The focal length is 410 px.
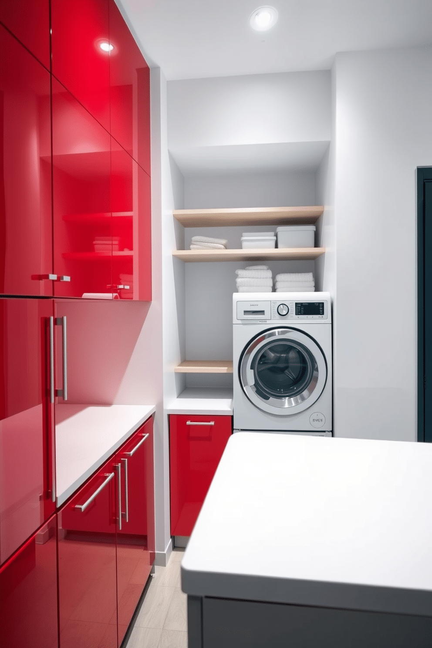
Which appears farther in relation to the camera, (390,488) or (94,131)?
(94,131)

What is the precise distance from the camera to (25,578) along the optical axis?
101 cm

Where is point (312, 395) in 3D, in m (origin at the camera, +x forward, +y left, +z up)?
(2.35, -0.56, -0.41)

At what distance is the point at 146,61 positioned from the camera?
7.55ft

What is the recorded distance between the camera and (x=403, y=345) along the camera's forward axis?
227 cm

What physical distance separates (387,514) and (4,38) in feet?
4.47

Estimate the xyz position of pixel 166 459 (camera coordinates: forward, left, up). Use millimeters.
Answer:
(2375, 290, -789)

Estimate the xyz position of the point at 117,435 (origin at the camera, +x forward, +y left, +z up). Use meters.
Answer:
(1.77, 0.43, -0.48)

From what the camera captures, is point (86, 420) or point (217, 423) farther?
point (217, 423)

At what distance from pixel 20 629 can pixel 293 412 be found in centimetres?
167

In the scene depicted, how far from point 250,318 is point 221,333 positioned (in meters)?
0.72

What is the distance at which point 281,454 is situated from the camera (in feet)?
3.87

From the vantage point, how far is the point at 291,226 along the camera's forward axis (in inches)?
106

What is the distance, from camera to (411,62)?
2.23 m

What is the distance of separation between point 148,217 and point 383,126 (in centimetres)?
139

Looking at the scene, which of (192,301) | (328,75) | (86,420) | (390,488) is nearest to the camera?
(390,488)

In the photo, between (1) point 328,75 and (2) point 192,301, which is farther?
(2) point 192,301

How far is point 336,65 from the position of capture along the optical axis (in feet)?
7.46

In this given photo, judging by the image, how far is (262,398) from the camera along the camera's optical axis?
2398 mm

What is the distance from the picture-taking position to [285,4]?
6.17 ft

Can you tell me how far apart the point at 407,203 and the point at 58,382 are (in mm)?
2022

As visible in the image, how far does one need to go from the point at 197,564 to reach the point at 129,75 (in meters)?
2.13

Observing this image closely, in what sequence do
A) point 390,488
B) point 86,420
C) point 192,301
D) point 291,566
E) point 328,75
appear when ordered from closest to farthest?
point 291,566
point 390,488
point 86,420
point 328,75
point 192,301
